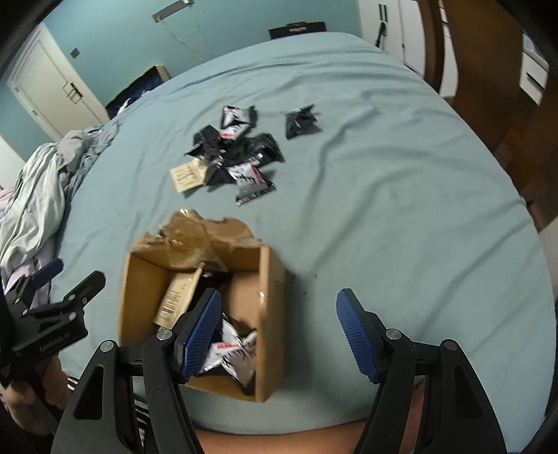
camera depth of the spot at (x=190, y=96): 49.9 centimeters
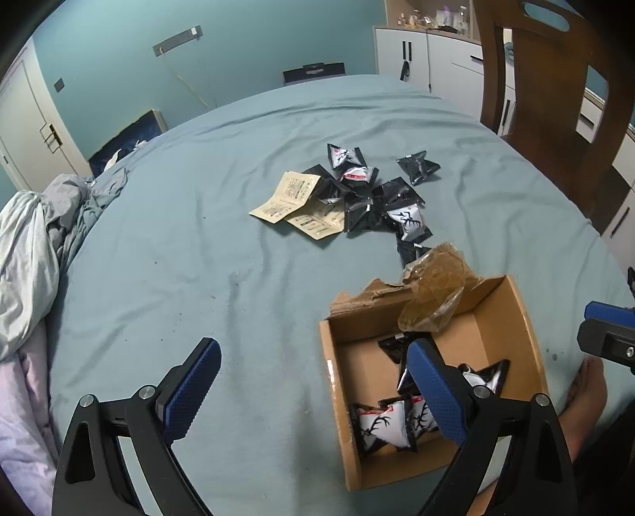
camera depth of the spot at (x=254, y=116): 57.6 centimeters
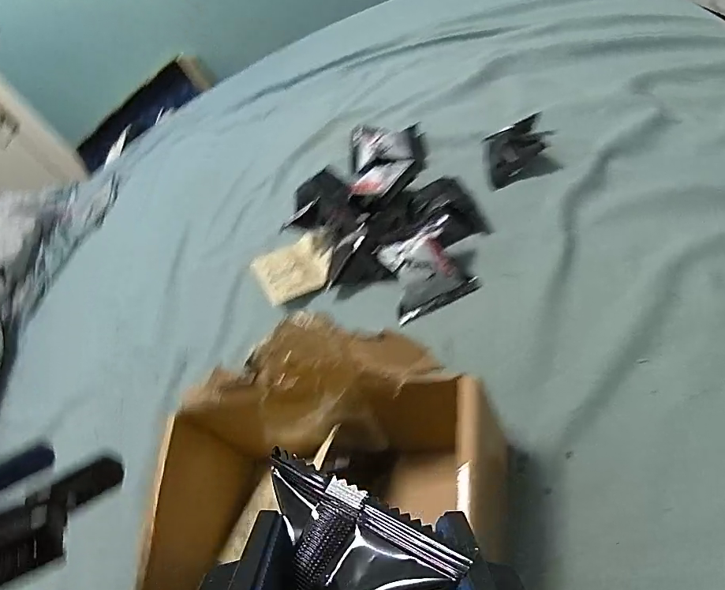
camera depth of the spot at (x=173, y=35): 164.4 centimeters
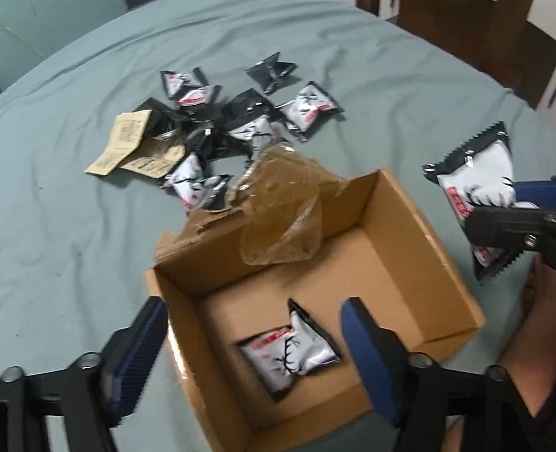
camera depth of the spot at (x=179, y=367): 14.7 centimeters
